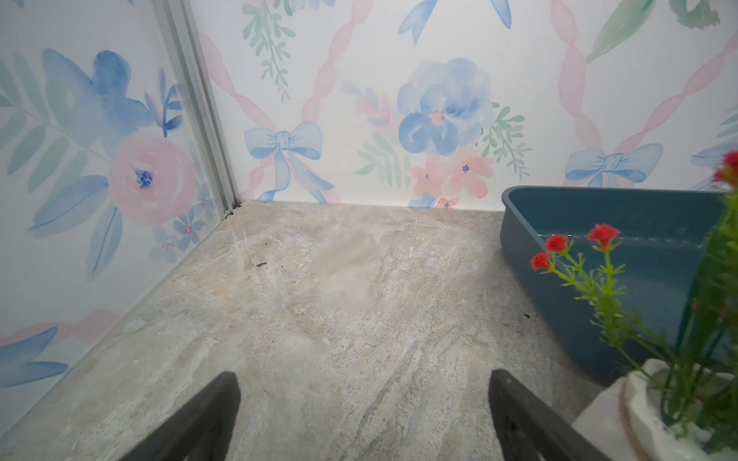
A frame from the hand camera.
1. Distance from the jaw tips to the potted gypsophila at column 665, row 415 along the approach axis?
about 15 mm
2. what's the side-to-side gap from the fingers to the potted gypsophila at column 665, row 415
right 151 mm
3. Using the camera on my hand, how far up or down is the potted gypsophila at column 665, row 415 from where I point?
down 46 mm
